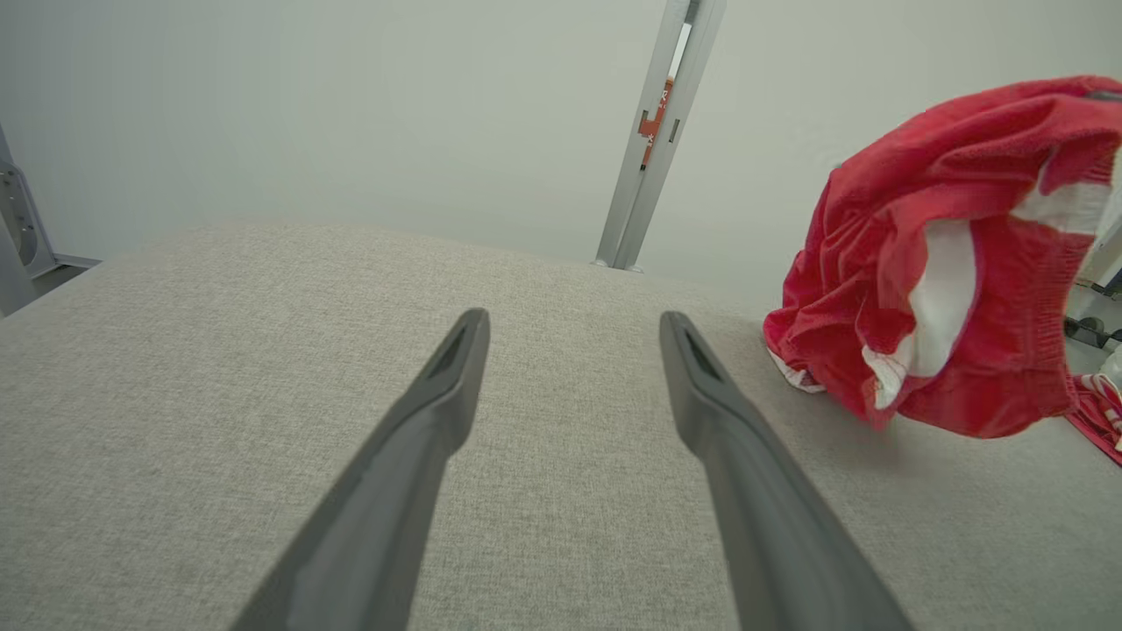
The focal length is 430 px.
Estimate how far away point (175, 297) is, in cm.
27.9
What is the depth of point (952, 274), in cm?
19.0
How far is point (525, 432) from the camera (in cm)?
23.6
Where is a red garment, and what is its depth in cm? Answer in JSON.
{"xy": [917, 322], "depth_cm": 19.9}
